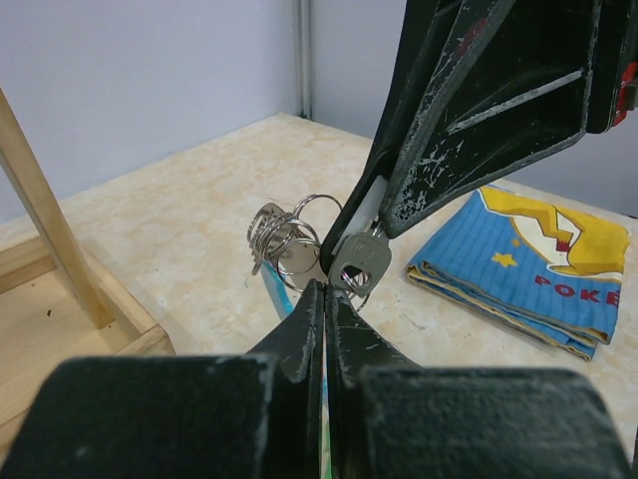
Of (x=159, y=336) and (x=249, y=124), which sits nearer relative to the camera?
(x=159, y=336)

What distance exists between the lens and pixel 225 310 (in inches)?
15.57

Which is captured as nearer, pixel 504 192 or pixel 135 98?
pixel 504 192

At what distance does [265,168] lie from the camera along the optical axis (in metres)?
0.645

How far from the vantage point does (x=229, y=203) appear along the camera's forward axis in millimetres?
558

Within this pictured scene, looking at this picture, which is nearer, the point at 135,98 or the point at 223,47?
the point at 135,98

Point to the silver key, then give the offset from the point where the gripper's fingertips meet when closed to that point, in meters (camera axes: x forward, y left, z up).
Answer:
(345, 262), offset (-0.025, -0.006, 0.012)

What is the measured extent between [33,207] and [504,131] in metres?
0.315

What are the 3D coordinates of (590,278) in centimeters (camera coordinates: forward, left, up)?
(40.7, -28.2, -4.1)

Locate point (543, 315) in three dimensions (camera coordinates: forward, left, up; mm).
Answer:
(361, -205, -71)

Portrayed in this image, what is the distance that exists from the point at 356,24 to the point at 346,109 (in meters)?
0.165

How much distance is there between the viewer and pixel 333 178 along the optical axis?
617mm

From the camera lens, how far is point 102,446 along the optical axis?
0.097 ft

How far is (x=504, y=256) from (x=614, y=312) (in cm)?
11.7

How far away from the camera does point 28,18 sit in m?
0.464

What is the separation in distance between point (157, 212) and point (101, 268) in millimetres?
187

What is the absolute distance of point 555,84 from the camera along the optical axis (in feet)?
0.388

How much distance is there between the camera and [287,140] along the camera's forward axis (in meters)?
0.736
